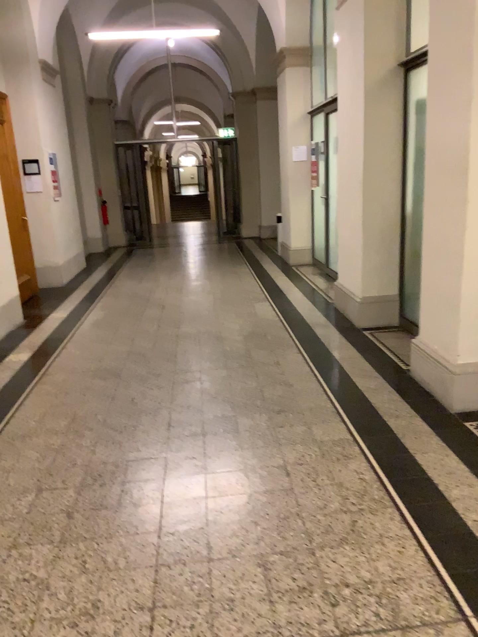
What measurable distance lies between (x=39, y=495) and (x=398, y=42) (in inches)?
164

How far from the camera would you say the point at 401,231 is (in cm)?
464

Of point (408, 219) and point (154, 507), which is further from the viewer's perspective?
point (408, 219)

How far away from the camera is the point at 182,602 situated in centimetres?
183

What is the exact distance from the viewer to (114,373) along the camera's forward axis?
3.99 m

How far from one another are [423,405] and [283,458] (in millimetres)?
1006

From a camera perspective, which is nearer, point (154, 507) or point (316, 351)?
point (154, 507)

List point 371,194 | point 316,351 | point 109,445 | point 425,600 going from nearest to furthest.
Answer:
point 425,600 < point 109,445 < point 316,351 < point 371,194

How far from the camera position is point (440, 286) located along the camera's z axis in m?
3.18

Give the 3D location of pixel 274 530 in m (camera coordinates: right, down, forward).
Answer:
(0.15, 0.89, 2.17)

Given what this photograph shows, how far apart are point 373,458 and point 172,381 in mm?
1646

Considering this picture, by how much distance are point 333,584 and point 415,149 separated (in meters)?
3.55

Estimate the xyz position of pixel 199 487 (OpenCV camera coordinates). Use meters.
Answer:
(-0.18, 0.83, 2.49)

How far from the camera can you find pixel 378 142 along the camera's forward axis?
14.5ft

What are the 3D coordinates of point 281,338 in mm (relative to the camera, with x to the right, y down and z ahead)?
(373, 232, 4555)

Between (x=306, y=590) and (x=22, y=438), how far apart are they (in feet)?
6.40

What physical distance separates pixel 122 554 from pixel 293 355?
91.8 inches

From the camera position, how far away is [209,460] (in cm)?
272

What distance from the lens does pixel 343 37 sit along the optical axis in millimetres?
4691

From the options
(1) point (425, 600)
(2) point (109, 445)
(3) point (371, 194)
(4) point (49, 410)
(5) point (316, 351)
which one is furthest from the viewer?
(3) point (371, 194)

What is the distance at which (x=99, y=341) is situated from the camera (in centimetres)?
474

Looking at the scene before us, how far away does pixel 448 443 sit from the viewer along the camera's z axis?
8.97 ft

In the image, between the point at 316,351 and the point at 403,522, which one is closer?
the point at 403,522
